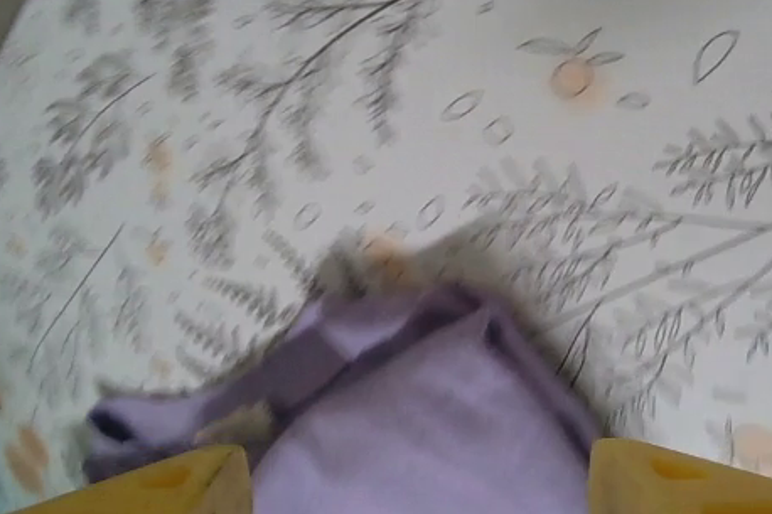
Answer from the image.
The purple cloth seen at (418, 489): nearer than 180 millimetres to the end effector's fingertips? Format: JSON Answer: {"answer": true}
